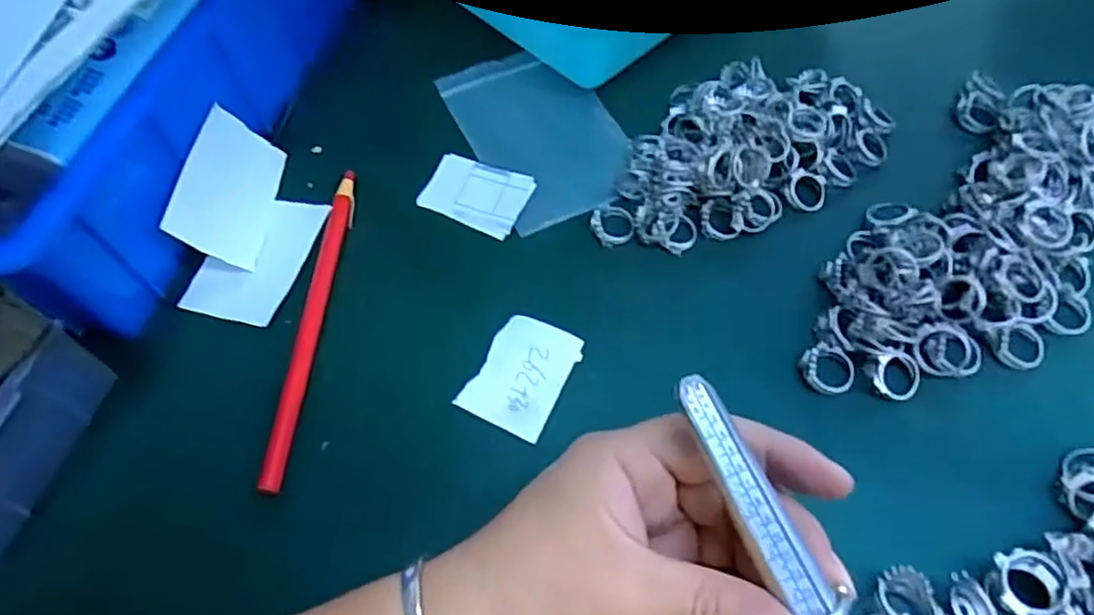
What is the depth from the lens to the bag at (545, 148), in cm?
37.4
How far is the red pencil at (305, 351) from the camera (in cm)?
32.0
